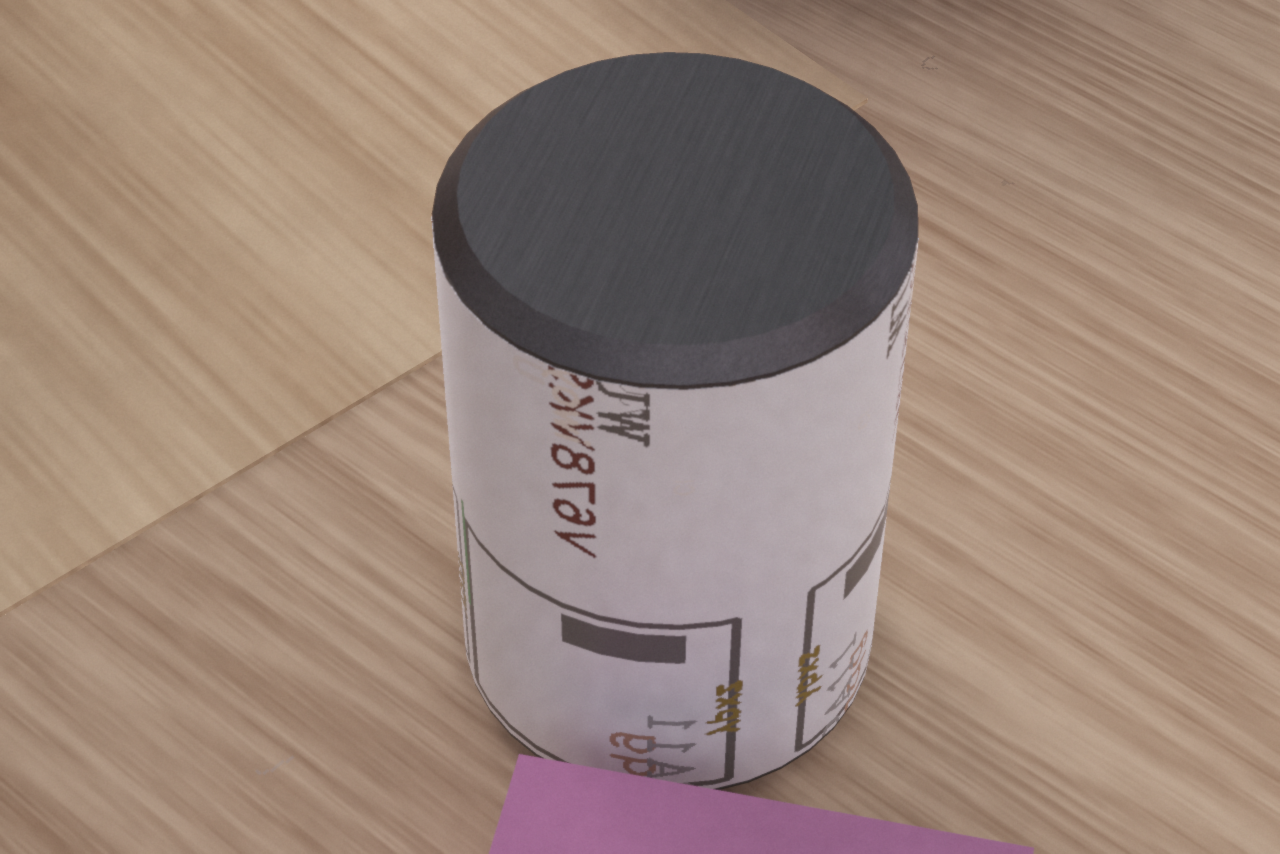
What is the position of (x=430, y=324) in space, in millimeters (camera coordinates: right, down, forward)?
(-43, -21, 508)

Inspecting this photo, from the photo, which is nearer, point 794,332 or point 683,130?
point 794,332

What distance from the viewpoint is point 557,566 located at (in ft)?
1.276

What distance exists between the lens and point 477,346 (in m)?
0.367

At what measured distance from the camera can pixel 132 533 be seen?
1.542ft

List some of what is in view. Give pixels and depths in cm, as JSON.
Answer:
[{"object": "can", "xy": [672, 409], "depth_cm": 35.6}]

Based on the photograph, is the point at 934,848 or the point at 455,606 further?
the point at 455,606

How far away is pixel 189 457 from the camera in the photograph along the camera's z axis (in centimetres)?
48.3

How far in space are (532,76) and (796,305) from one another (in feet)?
0.721

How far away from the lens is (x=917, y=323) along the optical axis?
51.1cm

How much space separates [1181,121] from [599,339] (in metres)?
0.245

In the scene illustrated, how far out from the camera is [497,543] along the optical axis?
39.7cm

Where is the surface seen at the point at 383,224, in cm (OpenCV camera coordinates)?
(-5.5, -4.3, 52.9)

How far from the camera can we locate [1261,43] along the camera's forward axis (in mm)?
574

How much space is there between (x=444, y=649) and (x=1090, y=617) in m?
0.119

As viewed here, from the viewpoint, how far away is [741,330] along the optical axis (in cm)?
35.4

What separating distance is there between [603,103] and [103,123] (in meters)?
0.200

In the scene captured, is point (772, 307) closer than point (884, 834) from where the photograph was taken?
Yes
